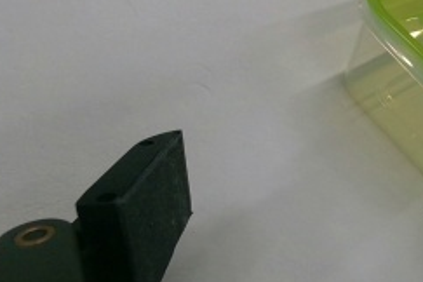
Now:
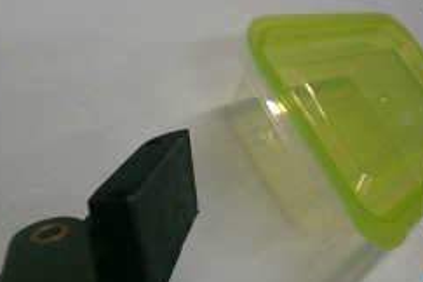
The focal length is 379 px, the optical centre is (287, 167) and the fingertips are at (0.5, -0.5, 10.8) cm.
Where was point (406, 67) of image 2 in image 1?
out of view
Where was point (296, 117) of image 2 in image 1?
out of view
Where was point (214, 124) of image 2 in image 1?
[330, 93]
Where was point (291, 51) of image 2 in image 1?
[408, 2]
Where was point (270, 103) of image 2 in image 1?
[401, 54]
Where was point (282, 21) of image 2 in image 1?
out of view
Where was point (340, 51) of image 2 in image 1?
out of view
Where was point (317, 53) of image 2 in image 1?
out of view
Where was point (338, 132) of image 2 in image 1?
out of view
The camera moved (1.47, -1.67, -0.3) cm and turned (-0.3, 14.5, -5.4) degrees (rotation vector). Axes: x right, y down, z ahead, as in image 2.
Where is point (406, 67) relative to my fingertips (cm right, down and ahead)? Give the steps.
Same point in image 1: out of view, so can't triangulate
Estimated depth ≈ 24.1 cm
Right of the camera = (x - centre x) · depth / focal length = (406 - 287) · 24.1 / 379 = 7.6 cm
Down from the camera = (y - centre y) · depth / focal length = (67 - 167) · 24.1 / 379 = -6.4 cm
Offset = (right, down, depth) - fingertips = (7.6, -6.4, 24.1) - (0.5, -0.5, 10.8) = (7.1, -5.9, 13.3) cm
Between the fingers? no
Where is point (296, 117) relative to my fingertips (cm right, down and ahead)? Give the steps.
Same point in image 1: out of view, so can't triangulate
Estimated depth ≈ 14.8 cm
Right of the camera = (x - centre x) · depth / focal length = (296 - 287) · 14.8 / 379 = 0.4 cm
Down from the camera = (y - centre y) · depth / focal length = (117 - 167) · 14.8 / 379 = -2.0 cm
Offset = (right, down, depth) - fingertips = (0.4, -2.0, 14.8) - (0.5, -0.5, 10.8) = (-0.1, -1.5, 4.0) cm
Between the fingers? no
